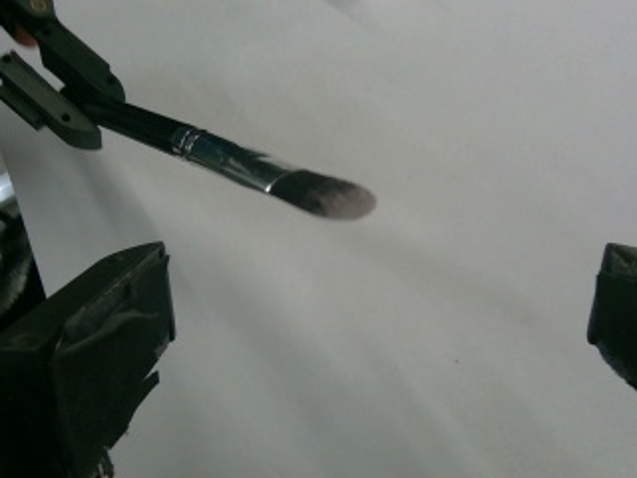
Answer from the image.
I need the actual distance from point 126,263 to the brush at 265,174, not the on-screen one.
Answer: about 5 centimeters
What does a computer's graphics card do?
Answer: It does the calculations needed to produce the images shown on the screen.
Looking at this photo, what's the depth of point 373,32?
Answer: about 31 centimeters
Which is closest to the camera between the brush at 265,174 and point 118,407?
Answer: point 118,407
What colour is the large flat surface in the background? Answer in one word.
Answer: White
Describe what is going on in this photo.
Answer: A gripper at the upper left holds a brush with a dark handle, a shiny metal collar and soft bristles with paler tips. Two dark jaws stick into view from the lower left and the right edge. Behind everything is a plain pale surface with faint shadows.
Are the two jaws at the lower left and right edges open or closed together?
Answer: They are open, with a wide gap between them.
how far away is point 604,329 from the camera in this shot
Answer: about 8 centimeters
